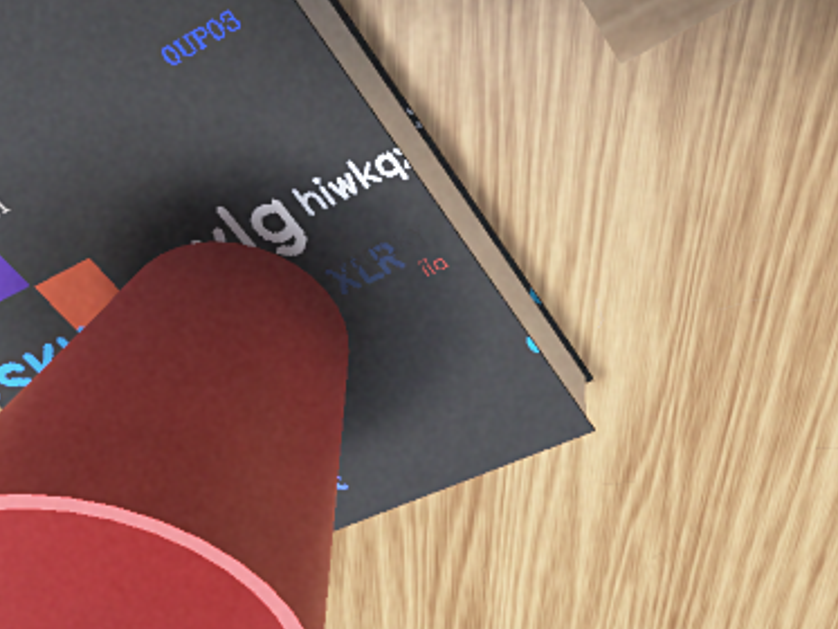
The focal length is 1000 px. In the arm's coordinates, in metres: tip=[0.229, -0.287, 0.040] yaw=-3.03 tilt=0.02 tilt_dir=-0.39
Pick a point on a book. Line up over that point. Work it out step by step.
Book: pixel (138, 99)
Where the gripper would land: (511, 47)
Error right in the picture ≈ -0.077 m
Error up in the picture ≈ -0.005 m
Picture right, in the arm's axes = (cos(yaw), sin(yaw)) = (cos(-3.03), sin(-3.03)) = (-0.994, -0.111)
Picture up, in the arm's axes = (-sin(yaw), cos(yaw)) = (0.111, -0.994)
Move = error right × picture right + error up × picture up = -0.077 × (-0.994, -0.111) + (-0.005) × (0.111, -0.994) = (0.076, 0.014) m
New position = tip + move = (0.229, -0.287) + (0.076, 0.014) = (0.305, -0.273) m
Length of the move = √(0.076² + 0.014²) = 0.077 m
Lined up before moving (within 0.02 m)? 0.077 ≥ 0.02, so no
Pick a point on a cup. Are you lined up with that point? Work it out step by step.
Cup: pixel (180, 457)
Where the gripper would land: (511, 47)
Error right in the picture ≈ -0.049 m
Error up in the picture ≈ -0.035 m
Picture right, in the arm's axes = (cos(yaw), sin(yaw)) = (cos(-3.03), sin(-3.03)) = (-0.994, -0.111)
Picture up, in the arm's axes = (-sin(yaw), cos(yaw)) = (0.111, -0.994)
Move = error right × picture right + error up × picture up = -0.049 × (-0.994, -0.111) + (-0.035) × (0.111, -0.994) = (0.045, 0.040) m
New position = tip + move = (0.229, -0.287) + (0.045, 0.040) = (0.274, -0.247) m
Length of the move = √(0.045² + 0.040²) = 0.060 m
Lined up (within 0.02 m)? 0.060 ≥ 0.02, so no
